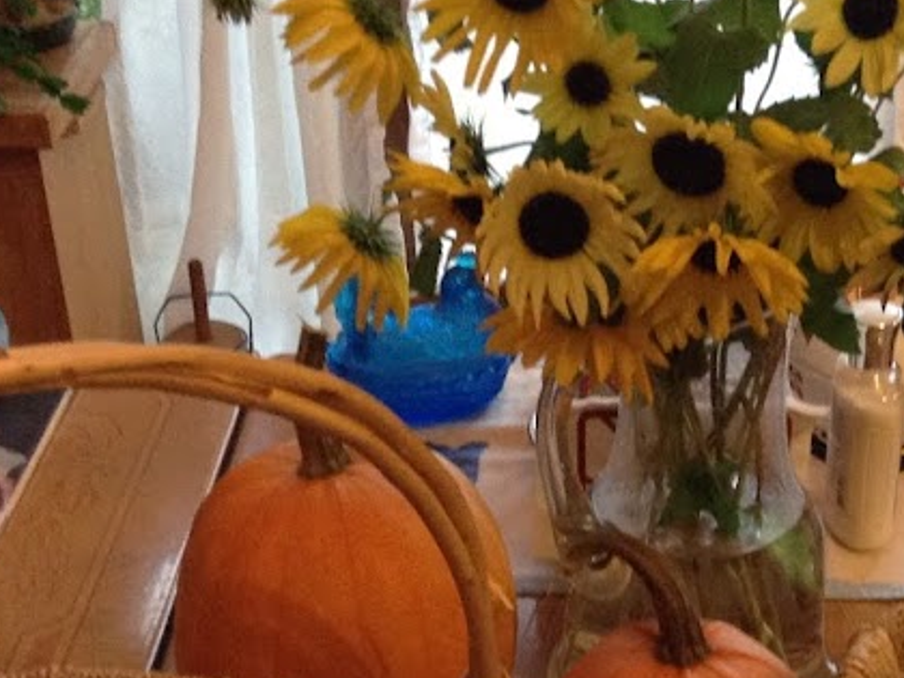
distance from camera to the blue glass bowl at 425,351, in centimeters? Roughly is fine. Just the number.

182

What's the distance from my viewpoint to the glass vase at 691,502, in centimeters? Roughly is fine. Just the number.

138

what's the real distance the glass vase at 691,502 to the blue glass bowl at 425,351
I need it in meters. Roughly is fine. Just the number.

0.48

